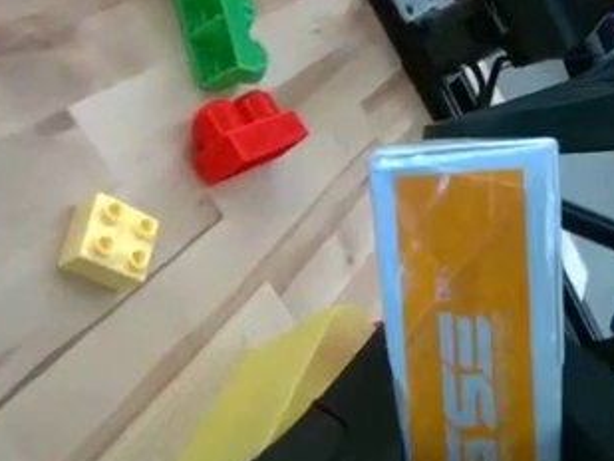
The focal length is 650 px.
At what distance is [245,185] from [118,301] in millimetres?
112

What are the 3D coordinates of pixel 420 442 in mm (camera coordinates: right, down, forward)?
(13, 23, 70)

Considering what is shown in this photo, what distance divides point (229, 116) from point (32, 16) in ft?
0.333

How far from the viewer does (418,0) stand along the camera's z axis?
0.573 meters

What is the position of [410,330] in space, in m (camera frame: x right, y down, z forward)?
(0.011, 0.011, 0.068)

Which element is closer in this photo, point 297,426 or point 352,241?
point 297,426

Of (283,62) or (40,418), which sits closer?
(40,418)

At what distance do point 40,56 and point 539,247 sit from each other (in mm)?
304

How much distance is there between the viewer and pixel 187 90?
14.91 inches

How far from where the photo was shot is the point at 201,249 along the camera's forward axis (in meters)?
0.354

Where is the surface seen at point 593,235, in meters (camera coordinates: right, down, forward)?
(0.265, 0.005, 0.567)

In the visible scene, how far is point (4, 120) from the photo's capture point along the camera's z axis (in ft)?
0.972

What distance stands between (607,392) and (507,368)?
16 millimetres

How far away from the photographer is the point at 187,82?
1.249 ft

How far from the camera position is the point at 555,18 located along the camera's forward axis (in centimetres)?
48.2

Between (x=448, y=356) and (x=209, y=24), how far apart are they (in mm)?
340

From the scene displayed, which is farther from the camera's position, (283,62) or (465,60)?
(465,60)

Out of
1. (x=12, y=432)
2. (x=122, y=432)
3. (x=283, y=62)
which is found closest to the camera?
(x=12, y=432)

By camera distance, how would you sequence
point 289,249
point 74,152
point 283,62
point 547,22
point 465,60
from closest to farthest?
point 74,152 < point 289,249 < point 283,62 < point 547,22 < point 465,60

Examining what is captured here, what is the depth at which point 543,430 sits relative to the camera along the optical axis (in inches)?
2.63

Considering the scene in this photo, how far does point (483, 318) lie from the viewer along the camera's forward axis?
0.218ft

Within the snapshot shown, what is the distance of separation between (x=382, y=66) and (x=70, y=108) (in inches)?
11.73

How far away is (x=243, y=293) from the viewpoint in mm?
366
